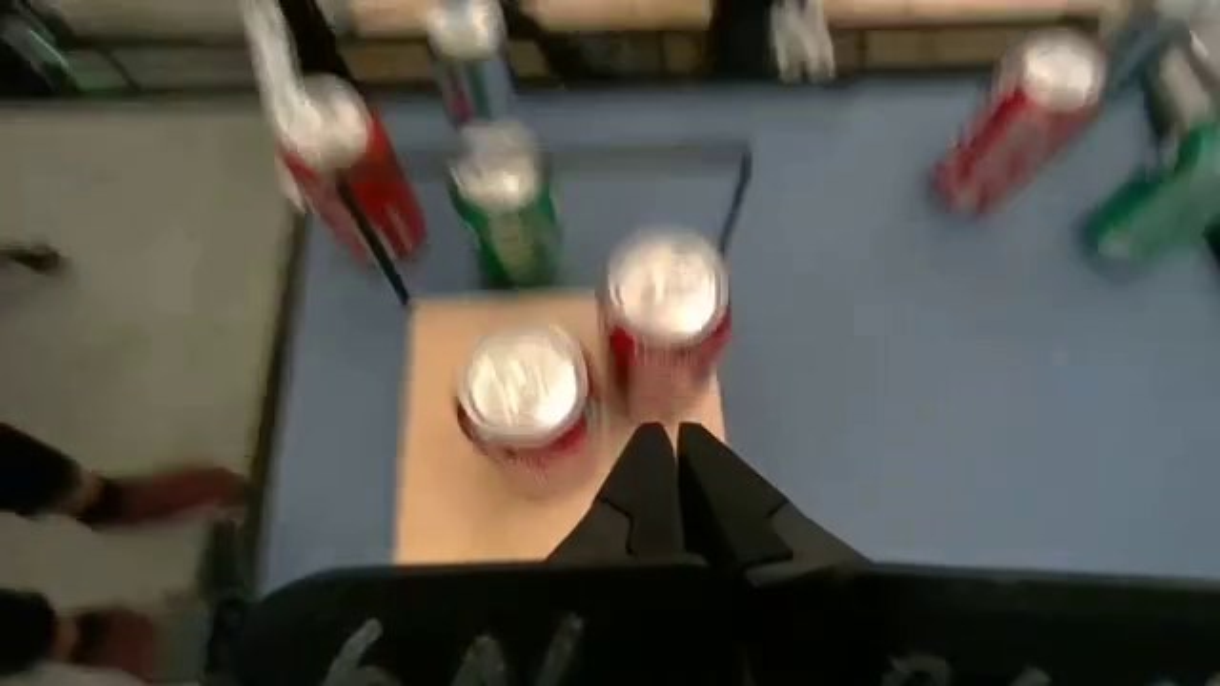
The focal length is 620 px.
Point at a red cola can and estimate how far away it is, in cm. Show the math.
Pixel: (336, 149)
Opposite edges: (300, 92), (403, 257)
Span in the image = sqrt((403 - 300)^2 + (257 - 92)^2) = 195 px
Real span: about 12.4 cm
Distance = focal length * real span / span in the image = 620 * 12.4 / 195 = 39.4 cm
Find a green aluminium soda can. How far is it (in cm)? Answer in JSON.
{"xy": [498, 174], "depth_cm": 35.6}
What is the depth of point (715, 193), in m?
0.504
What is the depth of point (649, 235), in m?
0.484
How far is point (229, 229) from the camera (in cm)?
137.6
